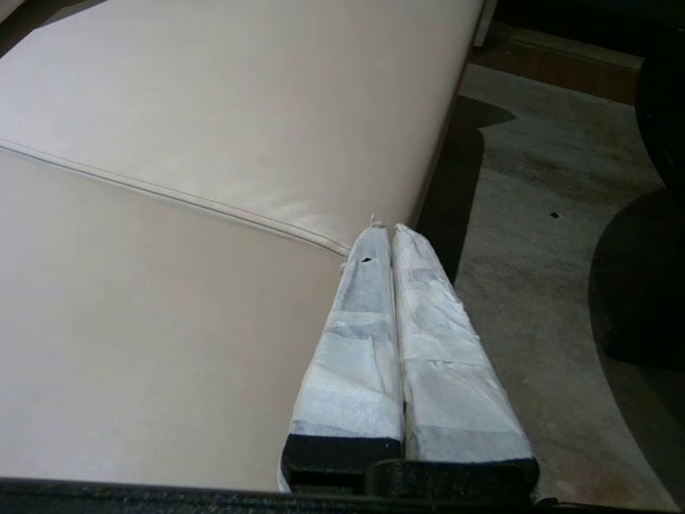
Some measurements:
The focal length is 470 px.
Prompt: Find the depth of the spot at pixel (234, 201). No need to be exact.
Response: 410mm

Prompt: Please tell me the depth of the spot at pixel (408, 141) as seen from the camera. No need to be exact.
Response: 488mm

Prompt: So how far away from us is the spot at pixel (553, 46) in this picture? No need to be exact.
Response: 1598mm

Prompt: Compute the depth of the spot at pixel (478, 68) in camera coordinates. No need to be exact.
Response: 1459mm

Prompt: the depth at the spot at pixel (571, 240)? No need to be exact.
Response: 1012mm

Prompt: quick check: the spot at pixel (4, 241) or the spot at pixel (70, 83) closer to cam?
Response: The spot at pixel (4, 241)

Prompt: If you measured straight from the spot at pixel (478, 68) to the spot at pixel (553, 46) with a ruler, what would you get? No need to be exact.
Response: 359mm

